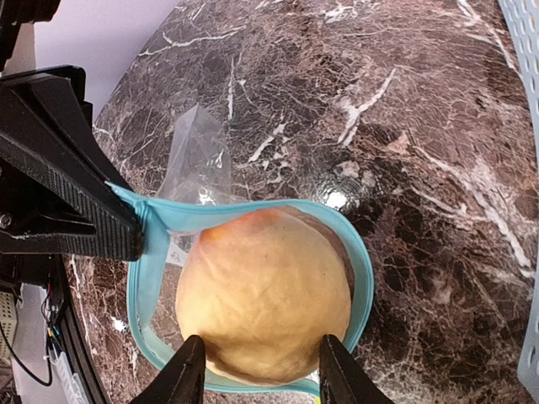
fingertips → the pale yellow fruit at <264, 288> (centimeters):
2.5
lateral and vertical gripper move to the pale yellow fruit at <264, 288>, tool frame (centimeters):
right 0.1, then up 2.3
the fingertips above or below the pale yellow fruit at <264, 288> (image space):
below
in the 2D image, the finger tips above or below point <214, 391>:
above
